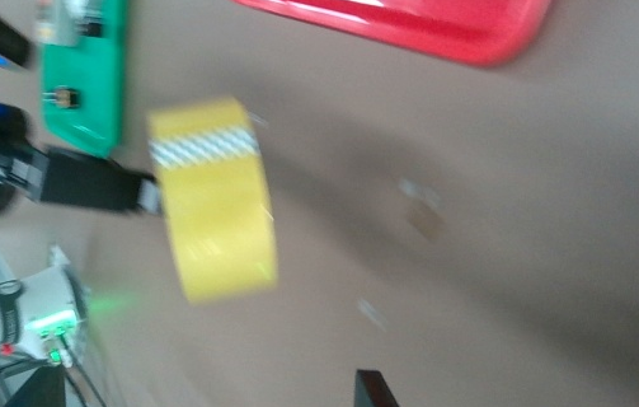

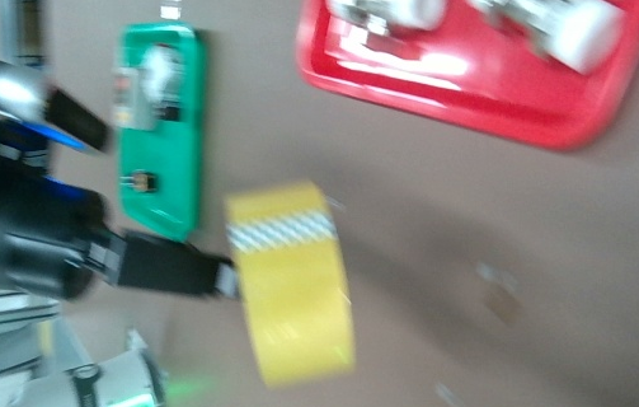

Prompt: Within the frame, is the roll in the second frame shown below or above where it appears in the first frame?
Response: below

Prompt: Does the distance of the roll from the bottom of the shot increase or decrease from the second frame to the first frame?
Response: increase

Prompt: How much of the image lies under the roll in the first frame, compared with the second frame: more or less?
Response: more

